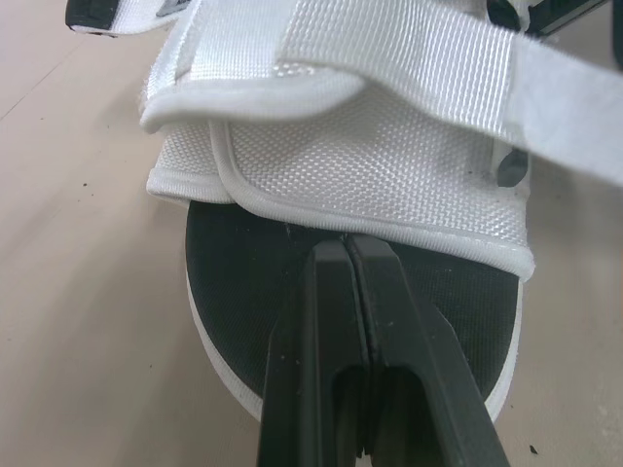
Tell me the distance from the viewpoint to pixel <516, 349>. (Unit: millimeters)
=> 98 mm.
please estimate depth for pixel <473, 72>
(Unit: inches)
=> 3.2 in.
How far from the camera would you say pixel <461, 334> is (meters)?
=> 0.090 m.
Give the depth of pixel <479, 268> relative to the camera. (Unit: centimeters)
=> 9.9 cm.
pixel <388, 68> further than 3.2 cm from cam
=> Yes.
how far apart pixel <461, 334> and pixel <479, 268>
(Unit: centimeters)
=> 1.9 cm.
